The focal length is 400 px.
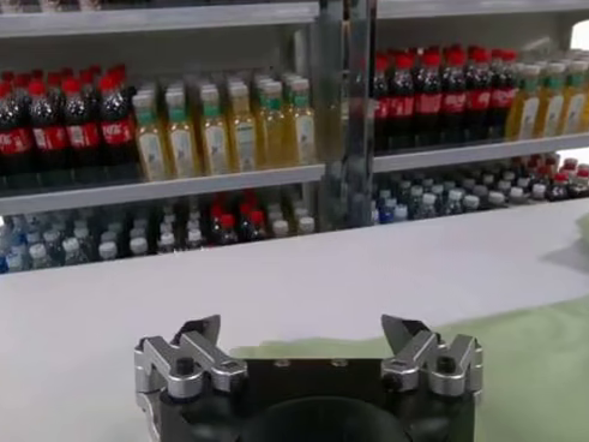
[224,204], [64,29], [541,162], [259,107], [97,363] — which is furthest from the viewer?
[541,162]

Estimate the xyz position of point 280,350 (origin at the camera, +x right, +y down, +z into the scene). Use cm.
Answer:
(-1.1, 9.3, 28.3)

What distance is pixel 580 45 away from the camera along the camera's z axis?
1404mm

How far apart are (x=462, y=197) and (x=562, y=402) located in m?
0.985

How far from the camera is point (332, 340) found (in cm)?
29.7

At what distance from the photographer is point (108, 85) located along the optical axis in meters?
0.834

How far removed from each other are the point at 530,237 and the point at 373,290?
0.216 metres

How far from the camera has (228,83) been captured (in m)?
0.958

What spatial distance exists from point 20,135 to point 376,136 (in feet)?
2.680

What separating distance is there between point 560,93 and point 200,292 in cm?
115.2

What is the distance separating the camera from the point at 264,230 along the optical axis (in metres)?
1.032

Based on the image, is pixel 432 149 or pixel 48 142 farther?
pixel 432 149

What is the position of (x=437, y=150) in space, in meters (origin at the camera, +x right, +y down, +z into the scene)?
(0.373, -0.183, 1.045)

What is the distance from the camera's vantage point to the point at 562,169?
1233 mm

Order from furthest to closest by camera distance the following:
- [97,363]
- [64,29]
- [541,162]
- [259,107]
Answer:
[541,162] > [259,107] > [64,29] > [97,363]

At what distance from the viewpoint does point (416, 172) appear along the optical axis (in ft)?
4.266

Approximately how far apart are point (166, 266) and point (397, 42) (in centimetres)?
113.6

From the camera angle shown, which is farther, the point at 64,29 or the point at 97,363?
the point at 64,29

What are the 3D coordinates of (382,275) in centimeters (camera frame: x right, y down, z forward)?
(8.4, 5.3, 38.3)

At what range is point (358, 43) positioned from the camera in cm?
79.5

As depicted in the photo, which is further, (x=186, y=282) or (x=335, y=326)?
(x=186, y=282)

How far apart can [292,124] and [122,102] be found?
384 millimetres

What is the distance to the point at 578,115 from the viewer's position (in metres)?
1.111
